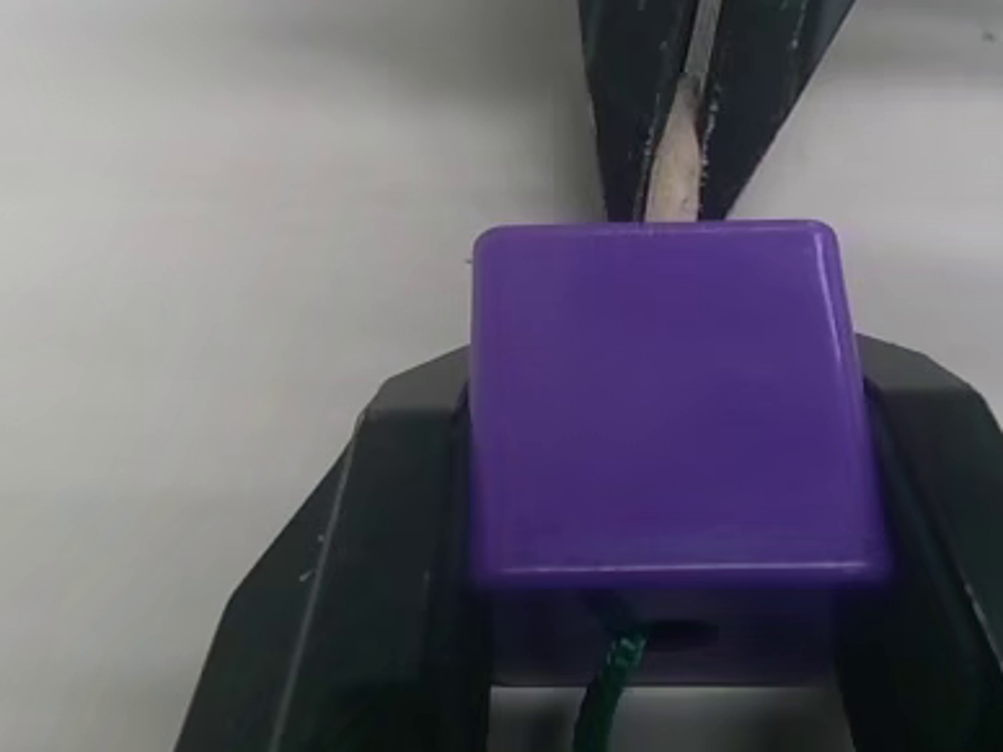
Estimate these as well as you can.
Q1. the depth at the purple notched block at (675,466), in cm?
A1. 6.9 cm

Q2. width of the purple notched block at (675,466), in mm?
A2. 27 mm

